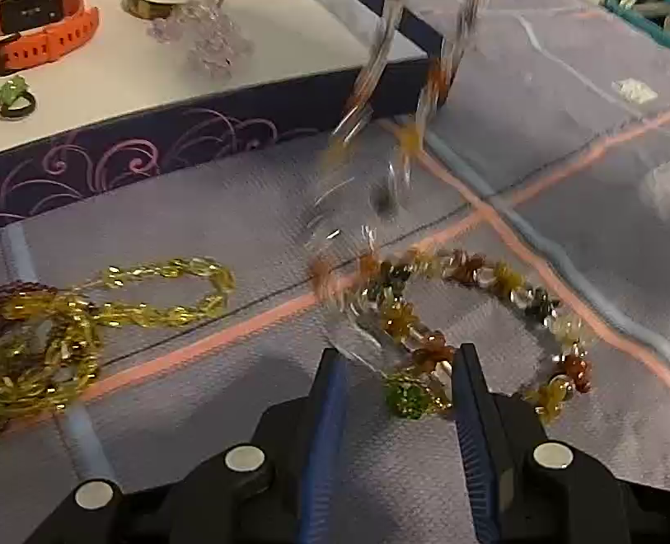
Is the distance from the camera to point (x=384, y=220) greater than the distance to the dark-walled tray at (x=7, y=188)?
Yes.
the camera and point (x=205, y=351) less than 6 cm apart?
No.
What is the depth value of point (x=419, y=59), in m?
~0.205 m.
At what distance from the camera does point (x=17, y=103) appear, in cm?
~18.9 cm.
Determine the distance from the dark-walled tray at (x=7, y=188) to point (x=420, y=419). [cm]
~15.0 cm.
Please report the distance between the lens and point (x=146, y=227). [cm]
~16.5 cm.
